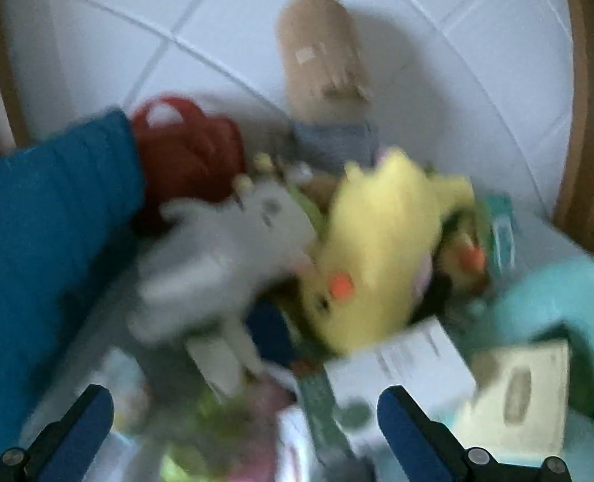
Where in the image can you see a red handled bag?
(190, 146)

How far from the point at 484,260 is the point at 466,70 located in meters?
0.499

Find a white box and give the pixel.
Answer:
(403, 370)

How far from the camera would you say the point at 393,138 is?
2.311 feet

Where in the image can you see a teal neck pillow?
(580, 313)

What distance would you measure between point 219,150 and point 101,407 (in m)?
0.543

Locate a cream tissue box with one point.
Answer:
(518,396)

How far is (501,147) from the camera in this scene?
70.3 cm

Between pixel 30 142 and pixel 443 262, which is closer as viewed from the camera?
pixel 443 262

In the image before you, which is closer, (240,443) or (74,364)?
(240,443)

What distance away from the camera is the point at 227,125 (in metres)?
0.581

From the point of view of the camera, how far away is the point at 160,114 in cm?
60.5

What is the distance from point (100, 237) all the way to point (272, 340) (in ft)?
1.020

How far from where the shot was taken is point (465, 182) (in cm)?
44.4

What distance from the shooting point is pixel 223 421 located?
0.251 meters

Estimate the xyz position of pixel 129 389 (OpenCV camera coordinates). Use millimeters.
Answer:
(-168, 148, 267)

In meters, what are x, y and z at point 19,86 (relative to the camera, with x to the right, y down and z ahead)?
(-0.685, -0.457, 0.532)

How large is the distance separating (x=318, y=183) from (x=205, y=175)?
22.7 cm

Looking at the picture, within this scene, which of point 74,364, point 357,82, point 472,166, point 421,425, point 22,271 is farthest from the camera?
point 472,166

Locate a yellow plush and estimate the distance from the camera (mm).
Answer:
(382, 256), 282 mm

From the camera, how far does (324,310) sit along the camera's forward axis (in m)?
0.305

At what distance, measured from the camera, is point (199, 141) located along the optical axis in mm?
559

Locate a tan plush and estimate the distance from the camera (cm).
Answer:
[325, 58], 47.0 cm
